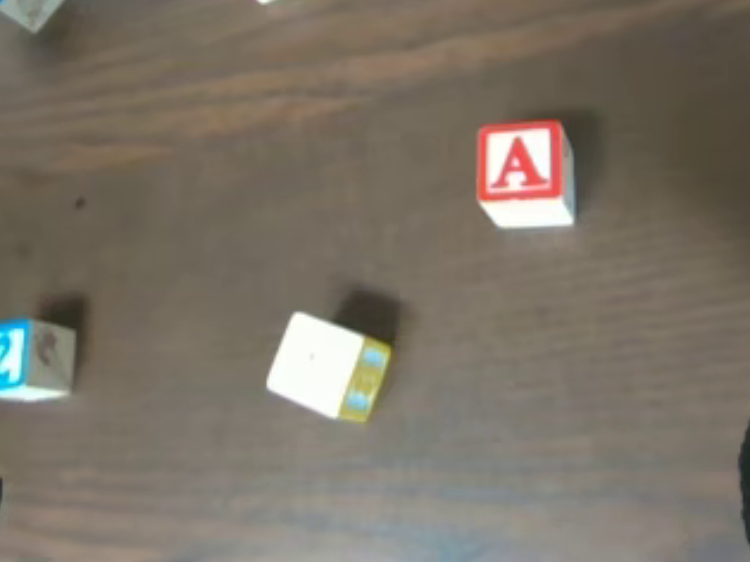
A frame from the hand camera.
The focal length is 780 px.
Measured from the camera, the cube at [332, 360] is 27.7 cm away.
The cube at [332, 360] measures 4.1 cm across.
